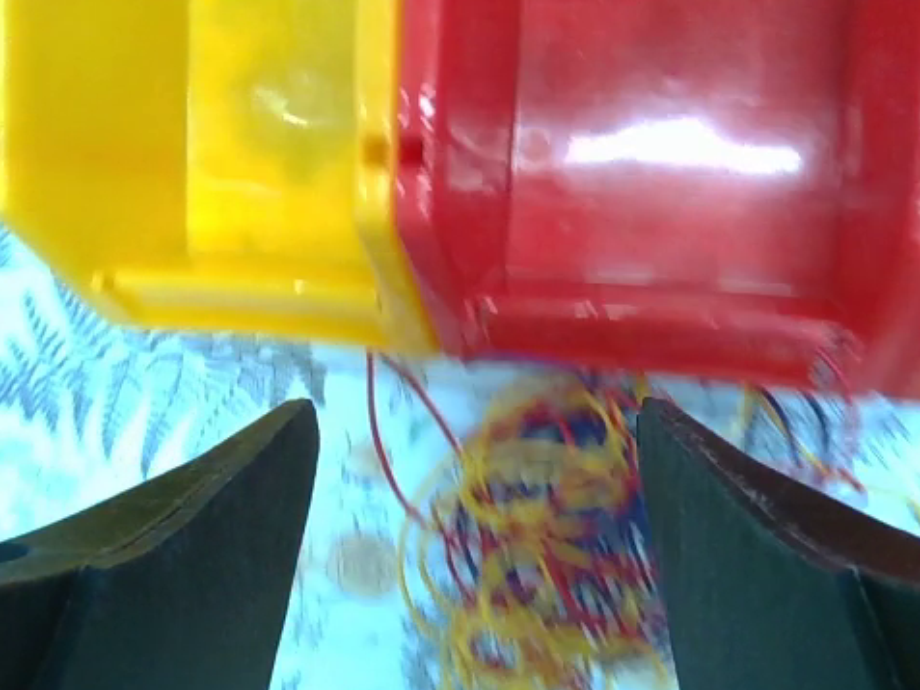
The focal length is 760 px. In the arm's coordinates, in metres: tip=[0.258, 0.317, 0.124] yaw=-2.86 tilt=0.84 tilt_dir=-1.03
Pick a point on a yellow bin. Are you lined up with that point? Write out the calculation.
Yellow bin: at (193, 6)
Going straight down, the gripper lands at: (547, 372)
Offset right in the image ≈ -0.132 m
Offset up in the image ≈ 0.123 m
Image right, in the arm's axes = (cos(yaw), sin(yaw)) = (cos(-2.86), sin(-2.86)) = (-0.961, -0.278)
Image up, in the arm's axes = (-sin(yaw), cos(yaw)) = (0.278, -0.961)
Move = offset right × image right + offset up × image up = -0.132 × (-0.961, -0.278) + 0.123 × (0.278, -0.961) = (0.161, -0.082) m
Target = tip + move = (0.258, 0.317) + (0.161, -0.082) = (0.419, 0.235) m
Length of the move = √(0.161² + (-0.082)²) = 0.181 m
Lined up (within 0.02 m)? 0.181 ≥ 0.02, so no
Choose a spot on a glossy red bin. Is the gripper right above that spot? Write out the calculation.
Glossy red bin: at (749, 112)
Going straight down, the gripper lands at: (547, 372)
Offset right in the image ≈ 0.055 m
Offset up in the image ≈ 0.076 m
Image right, in the arm's axes = (cos(yaw), sin(yaw)) = (cos(-2.86), sin(-2.86)) = (-0.961, -0.278)
Image up, in the arm's axes = (-sin(yaw), cos(yaw)) = (0.278, -0.961)
Move = offset right × image right + offset up × image up = 0.055 × (-0.961, -0.278) + 0.076 × (0.278, -0.961) = (-0.032, -0.088) m
Target = tip + move = (0.258, 0.317) + (-0.032, -0.088) = (0.226, 0.229) m
Length of the move = √((-0.032)² + (-0.088)²) = 0.094 m
Lined up (within 0.02 m)? 0.094 ≥ 0.02, so no
